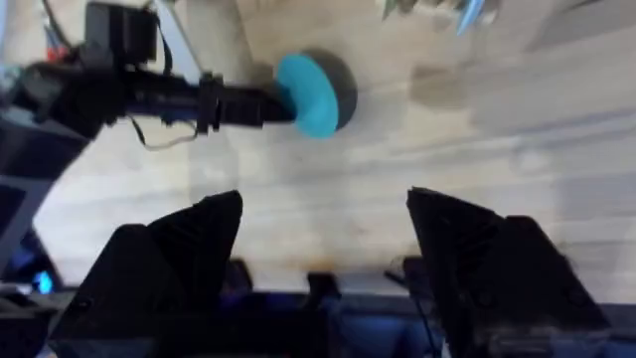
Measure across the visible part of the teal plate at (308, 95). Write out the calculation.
Actual span ≈ 11.4 cm
Opposite edges: (289, 55), (329, 136)
Apparent span = sqrt((329 - 289)^2 + (136 - 55)^2) = 90 px
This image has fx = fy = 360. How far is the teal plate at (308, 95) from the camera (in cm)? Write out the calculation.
Distance from the camera = focal length * actual span / apparent span = 360 * 11.4 / 90 = 45.6 cm
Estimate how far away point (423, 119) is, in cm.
44.5
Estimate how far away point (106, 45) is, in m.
0.384
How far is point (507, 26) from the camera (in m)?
0.380
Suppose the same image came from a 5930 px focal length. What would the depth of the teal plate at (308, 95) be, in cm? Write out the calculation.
Distance from the camera = focal length * actual span / apparent span = 5930 * 11.4 / 90 = 751.1 cm
